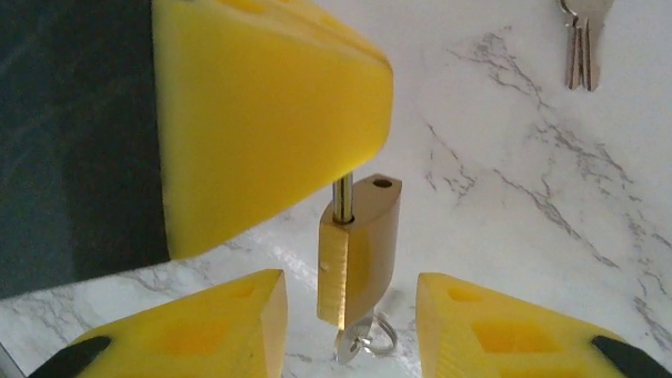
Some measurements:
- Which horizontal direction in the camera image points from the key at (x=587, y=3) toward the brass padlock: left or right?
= left
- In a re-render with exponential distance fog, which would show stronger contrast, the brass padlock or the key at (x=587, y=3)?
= the brass padlock
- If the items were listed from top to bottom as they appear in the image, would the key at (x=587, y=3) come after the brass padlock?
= no
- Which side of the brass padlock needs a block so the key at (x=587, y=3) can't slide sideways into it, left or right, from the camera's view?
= right
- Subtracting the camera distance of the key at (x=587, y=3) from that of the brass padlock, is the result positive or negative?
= negative
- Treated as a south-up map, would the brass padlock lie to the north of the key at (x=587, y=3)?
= yes
